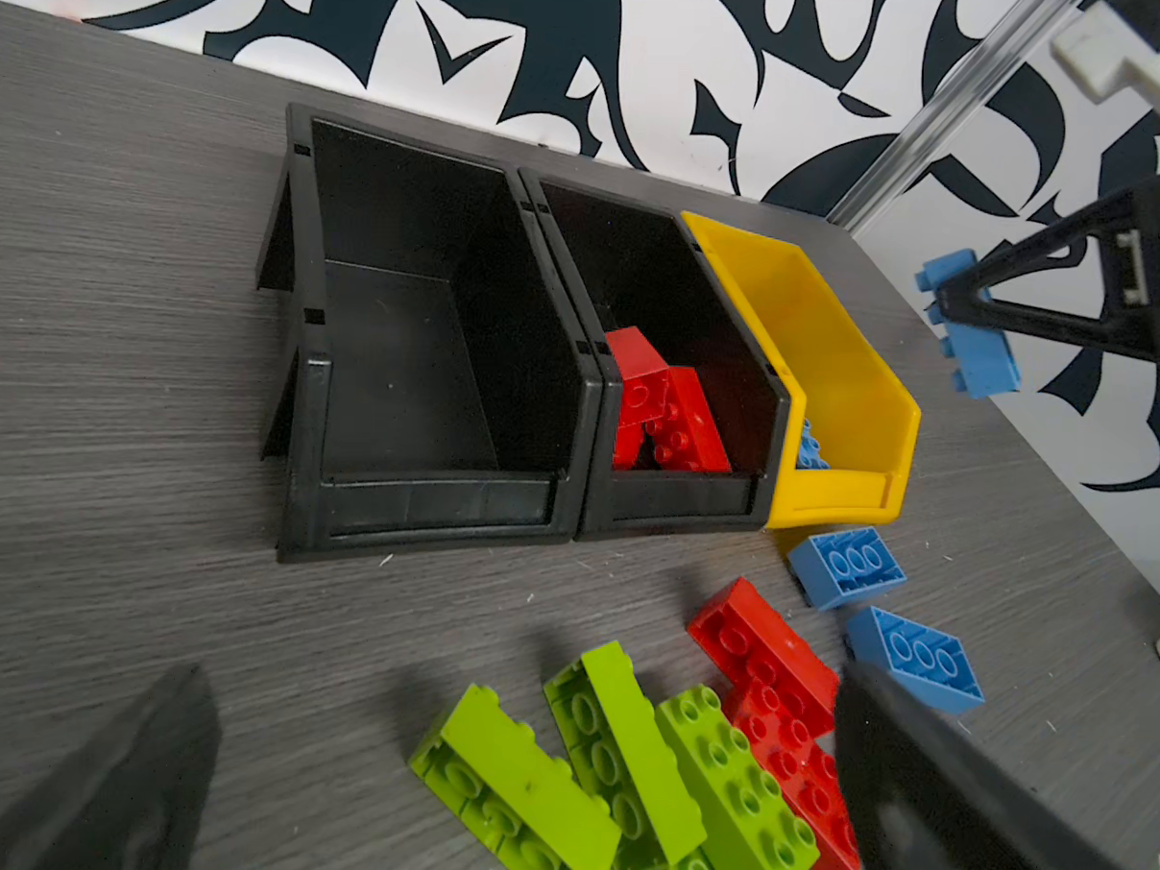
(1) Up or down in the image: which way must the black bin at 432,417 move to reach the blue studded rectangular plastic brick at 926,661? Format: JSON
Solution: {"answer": "down"}
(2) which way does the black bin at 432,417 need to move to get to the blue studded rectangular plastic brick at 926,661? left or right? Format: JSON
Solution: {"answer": "right"}
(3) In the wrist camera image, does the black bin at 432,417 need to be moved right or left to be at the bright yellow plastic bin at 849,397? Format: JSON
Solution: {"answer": "right"}
